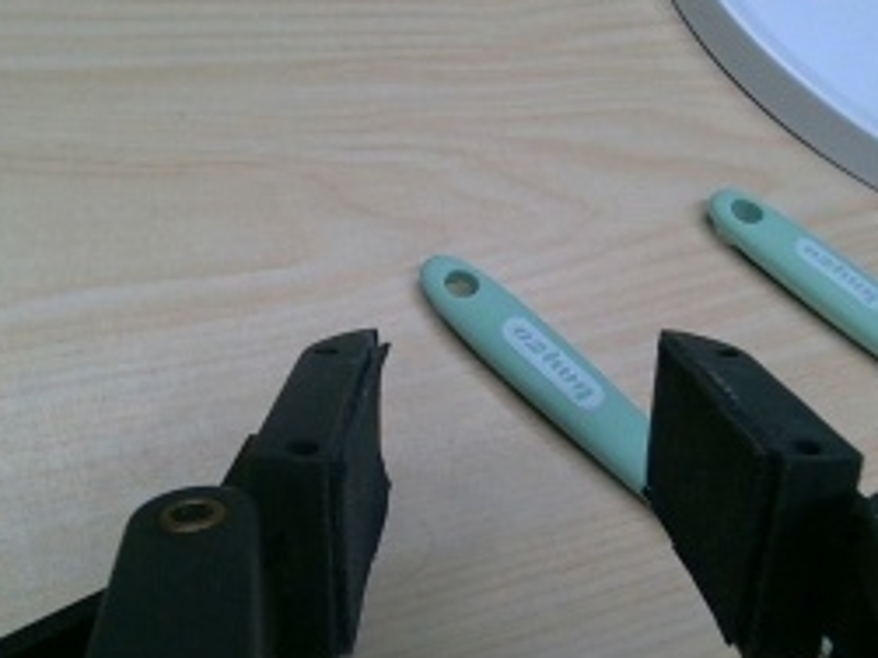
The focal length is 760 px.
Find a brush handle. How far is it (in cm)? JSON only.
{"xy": [526, 351], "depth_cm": 15.0}
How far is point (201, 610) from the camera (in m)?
0.06
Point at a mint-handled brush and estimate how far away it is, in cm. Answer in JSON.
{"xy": [851, 299], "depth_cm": 17.6}
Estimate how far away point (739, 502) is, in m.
0.08
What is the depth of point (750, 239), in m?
0.18
